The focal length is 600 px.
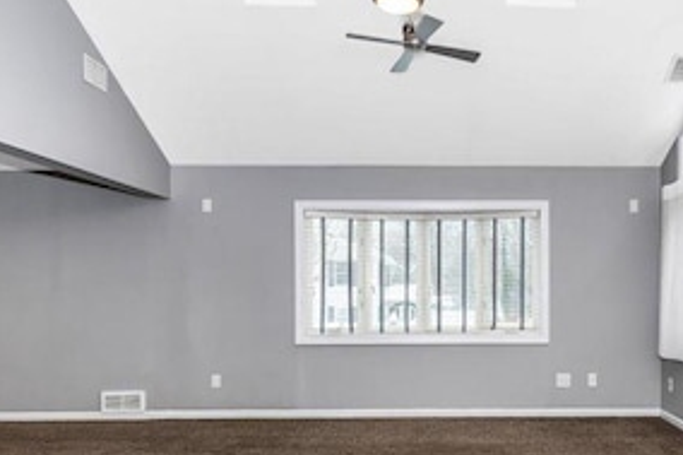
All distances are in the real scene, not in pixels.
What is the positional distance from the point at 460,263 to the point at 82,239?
152 inches

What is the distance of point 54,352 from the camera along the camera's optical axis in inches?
262

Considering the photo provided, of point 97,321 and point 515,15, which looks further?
point 97,321

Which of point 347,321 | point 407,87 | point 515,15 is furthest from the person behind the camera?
point 347,321

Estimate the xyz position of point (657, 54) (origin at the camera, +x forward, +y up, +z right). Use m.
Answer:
(4.62, 1.38, 2.55)

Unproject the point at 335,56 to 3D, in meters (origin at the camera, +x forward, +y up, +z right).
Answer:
(5.14, 1.34, 0.02)

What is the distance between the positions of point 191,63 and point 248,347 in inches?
107

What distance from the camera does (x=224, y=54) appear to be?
207 inches

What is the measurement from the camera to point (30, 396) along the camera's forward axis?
21.8 ft

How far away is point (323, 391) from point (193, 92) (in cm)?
304

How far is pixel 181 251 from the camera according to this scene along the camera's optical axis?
6.60 meters

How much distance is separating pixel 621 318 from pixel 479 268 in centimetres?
156

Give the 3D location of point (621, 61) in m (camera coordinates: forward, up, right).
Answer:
(4.74, 1.34, 2.30)

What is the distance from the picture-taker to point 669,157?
5.61 meters

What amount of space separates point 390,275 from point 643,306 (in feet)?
8.72

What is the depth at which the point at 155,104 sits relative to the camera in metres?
5.91

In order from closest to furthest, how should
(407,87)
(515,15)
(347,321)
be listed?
(515,15)
(407,87)
(347,321)

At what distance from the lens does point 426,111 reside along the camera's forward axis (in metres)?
5.61

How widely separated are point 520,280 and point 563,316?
593 mm

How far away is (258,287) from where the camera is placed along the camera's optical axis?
21.0 feet

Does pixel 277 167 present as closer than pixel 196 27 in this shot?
No

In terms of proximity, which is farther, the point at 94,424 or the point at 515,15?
the point at 94,424

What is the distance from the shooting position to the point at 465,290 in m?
6.24
